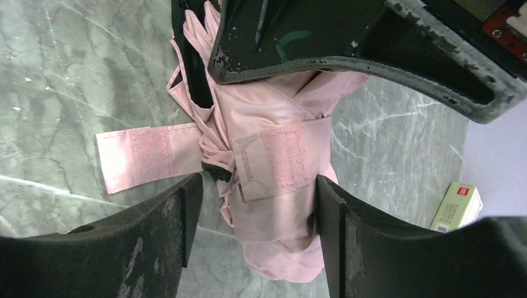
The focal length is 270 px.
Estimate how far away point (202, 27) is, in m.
0.142
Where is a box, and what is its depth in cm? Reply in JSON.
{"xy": [460, 208], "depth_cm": 37.8}
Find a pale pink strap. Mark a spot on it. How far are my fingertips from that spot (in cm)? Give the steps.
Where the fingertips would meet: pixel (258, 181), depth ≈ 14.9 cm
Pale pink strap: pixel (147, 154), depth ≈ 14.3 cm
Forward = object depth − fingertip depth = 14.3 − 14.9 = -0.6 cm
Right of the fingertips ≈ -5.8 cm
Down from the fingertips ≈ -1.5 cm
Total distance = √(forward² + right² + down²) = √((-0.6)² + (-5.8)² + (-1.5)²) = 6.0 cm
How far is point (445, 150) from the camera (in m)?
0.385
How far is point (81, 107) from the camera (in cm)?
12.3
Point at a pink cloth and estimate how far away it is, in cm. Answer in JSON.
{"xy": [264, 126], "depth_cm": 12.5}
